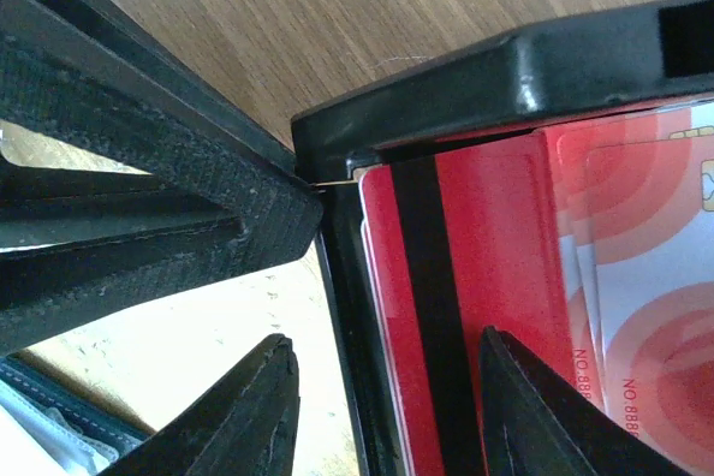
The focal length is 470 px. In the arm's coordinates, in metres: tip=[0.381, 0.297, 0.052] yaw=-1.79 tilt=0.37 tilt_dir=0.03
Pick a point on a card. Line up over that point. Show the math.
Card: at (679, 207)
Where the gripper would land: (388, 358)
Offset right in the image ≈ 0.065 m
Offset up in the image ≈ 0.029 m
Image right, in the arm's axes = (cos(yaw), sin(yaw)) = (cos(-1.79), sin(-1.79)) = (-0.217, -0.976)
Image up, in the arm's axes = (-sin(yaw), cos(yaw)) = (0.976, -0.217)
Move = offset right × image right + offset up × image up = 0.065 × (-0.217, -0.976) + 0.029 × (0.976, -0.217) = (0.014, -0.070) m
Goal = tip + move = (0.381, 0.297) + (0.014, -0.070) = (0.395, 0.227) m
Distance to move = √(0.014² + (-0.070)²) = 0.071 m
Already lined up (within 0.02 m)? 0.071 ≥ 0.02, so no
